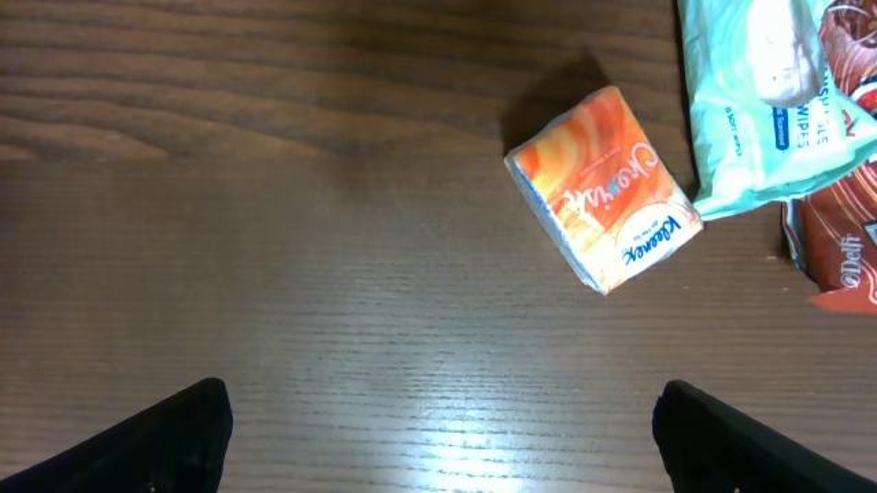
### Is my hand nearer to the teal wipes pack located at (774, 151) or to the orange Kleenex pack located at (617, 214)? Answer in a sentence.
The answer is the orange Kleenex pack.

